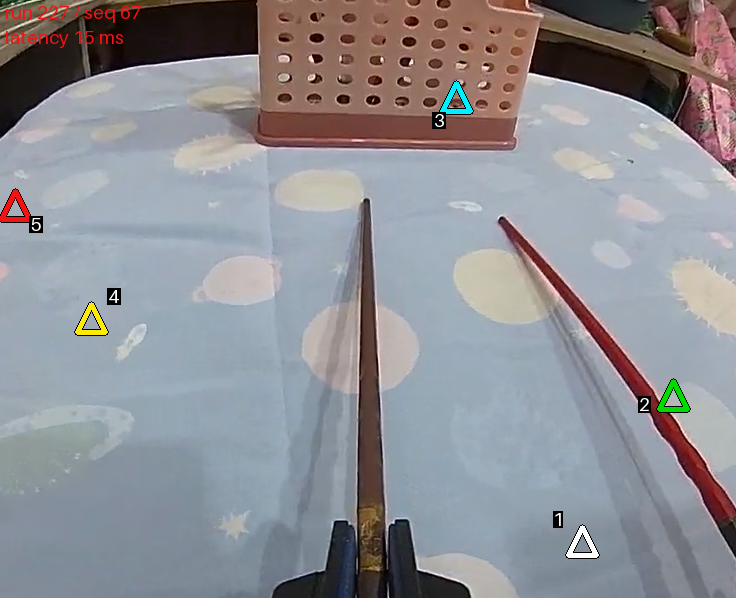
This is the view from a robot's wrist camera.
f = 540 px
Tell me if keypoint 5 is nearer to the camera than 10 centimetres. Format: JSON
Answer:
{"value": false}
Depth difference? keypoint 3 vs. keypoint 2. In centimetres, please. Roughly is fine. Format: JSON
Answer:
{"value_cm": 13}
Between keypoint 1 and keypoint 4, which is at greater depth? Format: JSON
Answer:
{"value": "keypoint 4"}
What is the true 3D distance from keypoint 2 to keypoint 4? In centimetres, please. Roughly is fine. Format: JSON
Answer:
{"value_cm": 26}
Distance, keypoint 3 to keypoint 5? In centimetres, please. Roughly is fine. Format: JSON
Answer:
{"value_cm": 30}
